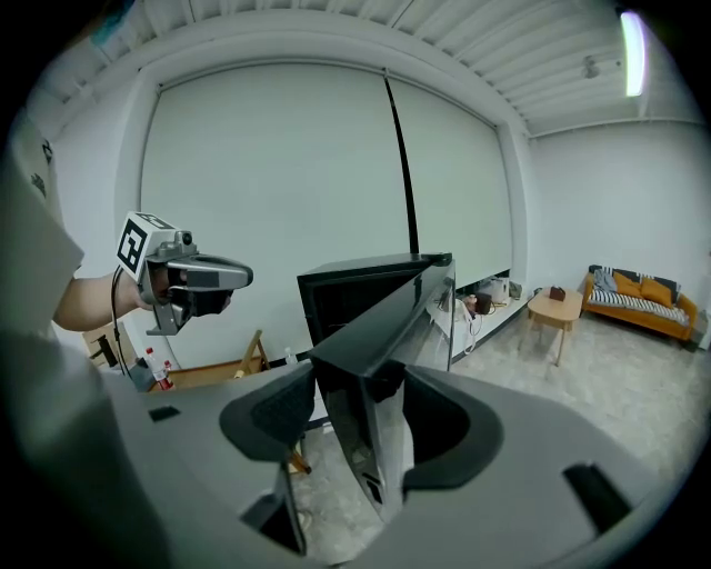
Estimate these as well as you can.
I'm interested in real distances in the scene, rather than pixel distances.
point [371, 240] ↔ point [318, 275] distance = 0.744 meters
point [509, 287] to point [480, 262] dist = 0.504 meters
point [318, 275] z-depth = 0.421 meters
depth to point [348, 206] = 0.990 meters
